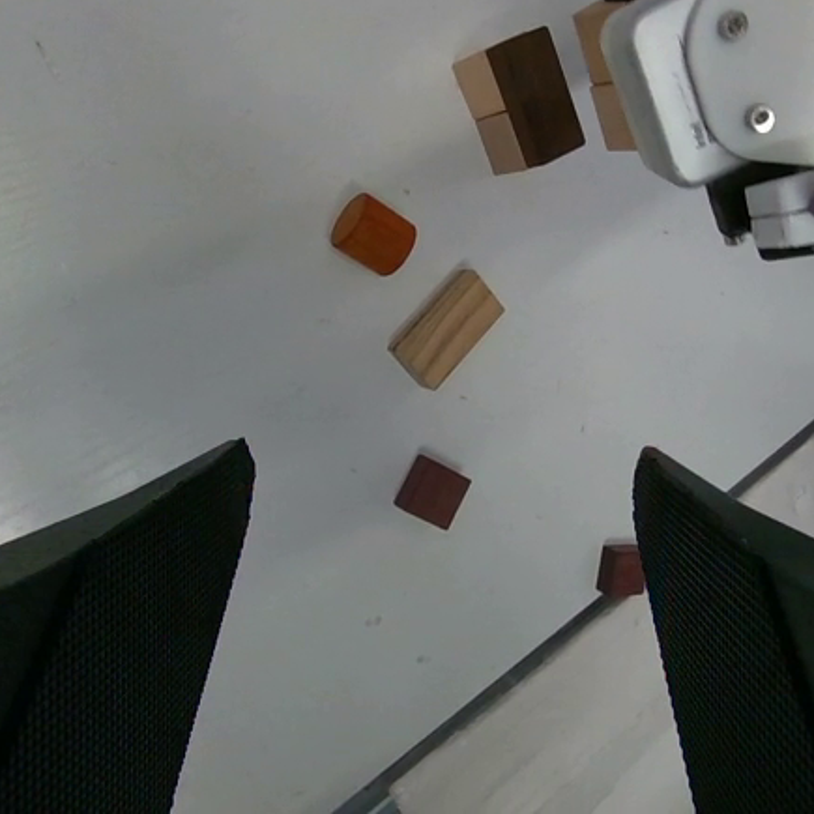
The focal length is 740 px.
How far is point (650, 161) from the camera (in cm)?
17.4
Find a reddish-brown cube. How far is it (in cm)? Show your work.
Location: (435, 487)
Opposite edges: (407, 479), (459, 505)
Span in the image = √((459 - 407)² + (505 - 479)²) = 58 px
True span ≈ 3.2 cm
Depth = focal length × true span / span in the image = 740 × 3.2 / 58 = 40.8 cm
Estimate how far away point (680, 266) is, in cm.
47.7
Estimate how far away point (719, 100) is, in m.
0.15
